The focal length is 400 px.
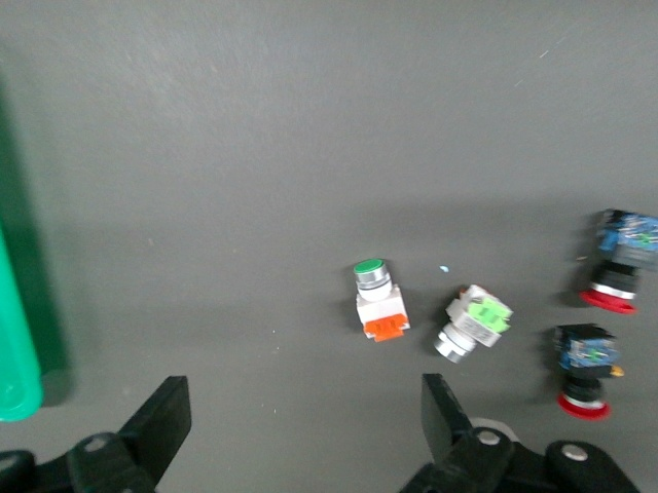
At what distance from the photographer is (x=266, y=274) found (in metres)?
0.347

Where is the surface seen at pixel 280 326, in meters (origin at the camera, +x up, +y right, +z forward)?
(-0.068, -0.047, 0.361)

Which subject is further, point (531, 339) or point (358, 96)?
point (531, 339)

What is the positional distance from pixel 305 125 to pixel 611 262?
26.1 centimetres

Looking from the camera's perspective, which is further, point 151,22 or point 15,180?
point 15,180

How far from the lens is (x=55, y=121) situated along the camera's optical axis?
1.041ft

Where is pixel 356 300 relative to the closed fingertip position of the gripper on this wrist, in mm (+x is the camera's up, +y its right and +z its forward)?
(19, 31, 186)

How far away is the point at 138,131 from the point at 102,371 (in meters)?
0.233

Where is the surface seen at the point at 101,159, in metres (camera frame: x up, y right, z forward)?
(0.075, -0.189, 0.324)

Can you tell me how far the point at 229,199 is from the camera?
33.0 centimetres

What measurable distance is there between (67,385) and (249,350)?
7.51 inches

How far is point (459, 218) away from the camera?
1.065 feet

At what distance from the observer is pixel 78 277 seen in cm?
35.6

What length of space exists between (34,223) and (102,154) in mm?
91

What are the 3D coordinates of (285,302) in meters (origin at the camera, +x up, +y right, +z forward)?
(-0.046, -0.042, 0.355)

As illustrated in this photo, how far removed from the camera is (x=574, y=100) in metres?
0.294

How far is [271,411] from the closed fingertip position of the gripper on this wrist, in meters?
0.249

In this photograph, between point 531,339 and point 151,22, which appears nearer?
point 151,22

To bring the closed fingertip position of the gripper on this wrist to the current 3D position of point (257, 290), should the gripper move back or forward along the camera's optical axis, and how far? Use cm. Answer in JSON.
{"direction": "forward", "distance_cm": 18.8}

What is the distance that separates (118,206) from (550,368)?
1.335 feet

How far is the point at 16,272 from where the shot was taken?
0.357m

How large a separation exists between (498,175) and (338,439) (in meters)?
0.289

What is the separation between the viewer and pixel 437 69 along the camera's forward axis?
293 mm

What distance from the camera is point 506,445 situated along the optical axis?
3.98 inches

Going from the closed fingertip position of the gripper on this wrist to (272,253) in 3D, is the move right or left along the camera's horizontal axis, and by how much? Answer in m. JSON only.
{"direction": "left", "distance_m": 0.040}
